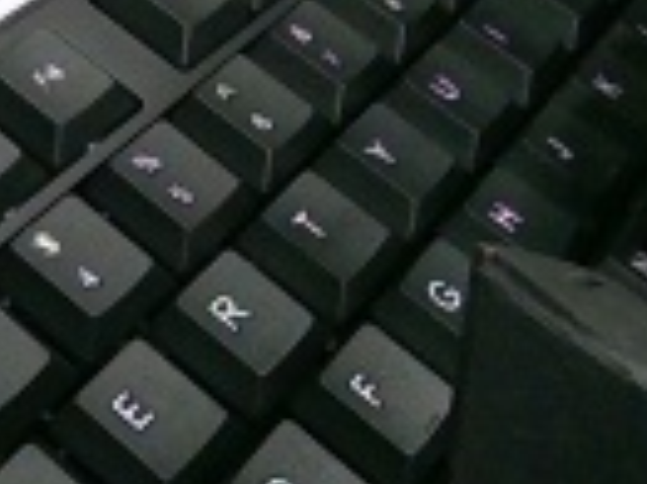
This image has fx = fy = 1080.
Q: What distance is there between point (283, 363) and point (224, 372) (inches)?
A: 0.3 inches
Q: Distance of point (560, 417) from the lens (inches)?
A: 3.4 inches
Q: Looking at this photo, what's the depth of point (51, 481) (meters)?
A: 0.112 meters
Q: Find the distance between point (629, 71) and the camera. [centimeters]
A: 19.0 centimeters
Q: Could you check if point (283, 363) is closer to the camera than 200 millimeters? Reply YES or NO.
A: YES
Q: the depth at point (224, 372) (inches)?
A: 5.1 inches
